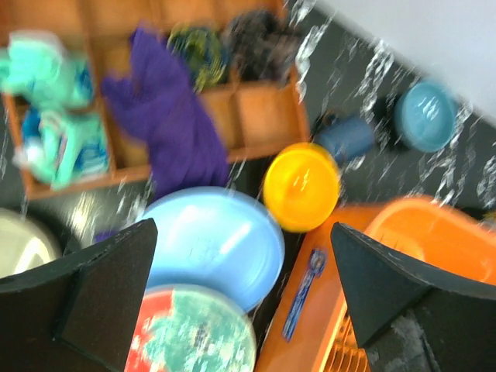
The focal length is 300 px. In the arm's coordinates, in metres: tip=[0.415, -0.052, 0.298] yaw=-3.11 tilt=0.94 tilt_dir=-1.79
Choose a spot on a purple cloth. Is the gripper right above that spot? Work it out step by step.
Purple cloth: pixel (156, 106)
Spot straight below the gripper: (186, 209)
Gap right in the image ≈ -0.039 m
Gap up in the image ≈ 0.106 m
Image right, in the arm's axes = (cos(yaw), sin(yaw)) = (cos(-3.11), sin(-3.11)) = (-1.000, -0.032)
Image up, in the arm's axes = (-sin(yaw), cos(yaw)) = (0.032, -1.000)
Move = gap right · image right + gap up · image up = -0.039 · (-1.000, -0.032) + 0.106 · (0.032, -1.000) = (0.042, -0.105) m
Target = tip + move = (0.415, -0.052) + (0.042, -0.105) = (0.457, -0.157) m
Length of the move = √(0.042² + (-0.105)²) = 0.113 m
Lined up (within 0.02 m)? 0.113 ≥ 0.02, so no
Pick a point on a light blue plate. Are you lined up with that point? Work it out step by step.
Light blue plate: pixel (221, 242)
Spot straight below the gripper: (186, 209)
Gap right in the image ≈ 0.050 m
Gap up in the image ≈ -0.044 m
Image right, in the arm's axes = (cos(yaw), sin(yaw)) = (cos(-3.11), sin(-3.11)) = (-1.000, -0.032)
Image up, in the arm's axes = (-sin(yaw), cos(yaw)) = (0.032, -1.000)
Move = gap right · image right + gap up · image up = 0.050 · (-1.000, -0.032) + (-0.044) · (0.032, -1.000) = (-0.051, 0.042) m
Target = tip + move = (0.415, -0.052) + (-0.051, 0.042) = (0.364, -0.010) m
Length of the move = √((-0.051)² + 0.042²) = 0.066 m
Lined up (within 0.02 m)? 0.066 ≥ 0.02, so no
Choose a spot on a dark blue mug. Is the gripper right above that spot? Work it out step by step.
Dark blue mug: pixel (349, 137)
Spot straight below the gripper: (186, 209)
Gap right in the image ≈ 0.226 m
Gap up in the image ≈ 0.103 m
Image right, in the arm's axes = (cos(yaw), sin(yaw)) = (cos(-3.11), sin(-3.11)) = (-1.000, -0.032)
Image up, in the arm's axes = (-sin(yaw), cos(yaw)) = (0.032, -1.000)
Move = gap right · image right + gap up · image up = 0.226 · (-1.000, -0.032) + 0.103 · (0.032, -1.000) = (-0.223, -0.110) m
Target = tip + move = (0.415, -0.052) + (-0.223, -0.110) = (0.192, -0.162) m
Length of the move = √((-0.223)² + (-0.110)²) = 0.249 m
Lined up (within 0.02 m)? 0.249 ≥ 0.02, so no
